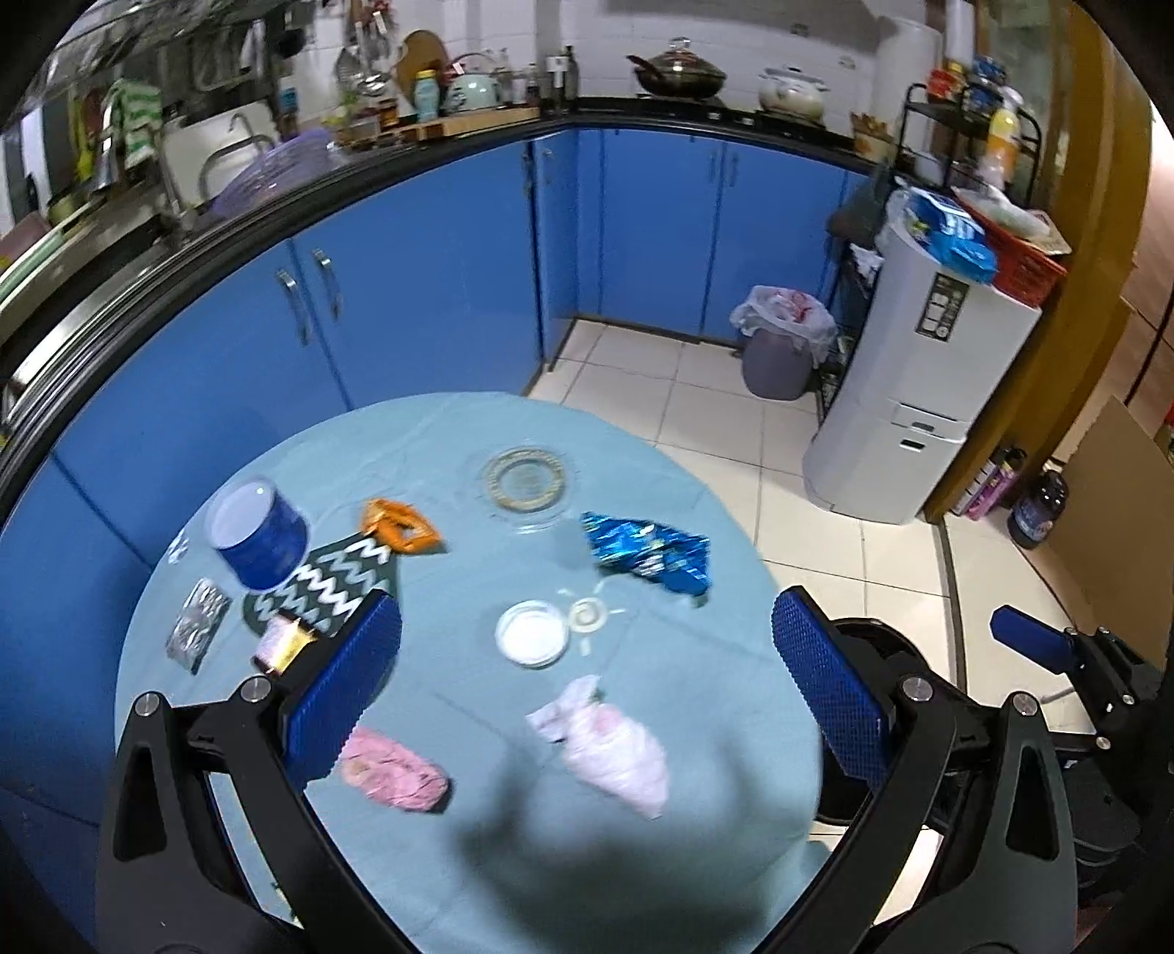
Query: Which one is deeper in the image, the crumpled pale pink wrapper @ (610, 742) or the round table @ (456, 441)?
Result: the round table
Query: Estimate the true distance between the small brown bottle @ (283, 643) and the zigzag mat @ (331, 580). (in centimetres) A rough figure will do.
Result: 8 centimetres
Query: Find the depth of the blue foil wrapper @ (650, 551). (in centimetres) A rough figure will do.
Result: 28 centimetres
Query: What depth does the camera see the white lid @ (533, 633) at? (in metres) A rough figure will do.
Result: 0.26 metres
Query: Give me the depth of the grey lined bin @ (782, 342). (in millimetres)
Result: 1199 millimetres
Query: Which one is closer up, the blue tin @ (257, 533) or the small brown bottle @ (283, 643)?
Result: the small brown bottle
